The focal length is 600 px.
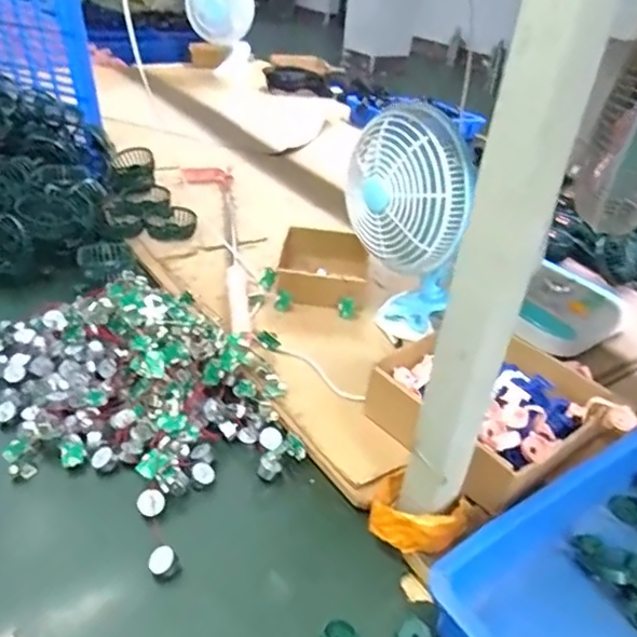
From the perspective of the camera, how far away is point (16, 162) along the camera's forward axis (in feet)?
3.348

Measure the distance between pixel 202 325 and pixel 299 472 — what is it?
237 millimetres

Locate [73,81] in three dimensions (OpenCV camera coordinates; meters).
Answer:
(-0.452, -0.438, 1.114)

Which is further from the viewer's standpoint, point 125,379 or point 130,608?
point 125,379

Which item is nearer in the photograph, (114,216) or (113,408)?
(113,408)

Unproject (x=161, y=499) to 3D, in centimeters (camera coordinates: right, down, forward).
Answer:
(-15.4, 17.7, 59.0)

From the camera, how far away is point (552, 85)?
35.4 centimetres

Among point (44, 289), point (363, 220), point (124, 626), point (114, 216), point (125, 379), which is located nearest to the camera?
point (124, 626)

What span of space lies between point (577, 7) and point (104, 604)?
0.659 metres

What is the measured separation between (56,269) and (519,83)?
76.1 centimetres

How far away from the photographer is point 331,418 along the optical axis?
2.463 feet

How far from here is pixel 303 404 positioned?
0.765 meters

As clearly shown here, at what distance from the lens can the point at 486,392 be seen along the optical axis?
0.493 m

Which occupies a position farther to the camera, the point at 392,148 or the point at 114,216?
the point at 114,216

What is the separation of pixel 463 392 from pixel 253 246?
619 mm

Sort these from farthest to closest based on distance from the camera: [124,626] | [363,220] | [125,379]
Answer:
[363,220]
[125,379]
[124,626]

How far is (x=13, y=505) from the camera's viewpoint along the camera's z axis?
621 millimetres

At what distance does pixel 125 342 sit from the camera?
0.716 meters

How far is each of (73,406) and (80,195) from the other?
43.8cm

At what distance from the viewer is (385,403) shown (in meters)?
0.684

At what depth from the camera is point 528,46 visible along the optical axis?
359mm

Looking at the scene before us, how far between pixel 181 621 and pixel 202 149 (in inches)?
40.30

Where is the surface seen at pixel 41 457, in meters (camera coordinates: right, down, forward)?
(-0.298, 0.149, 0.648)
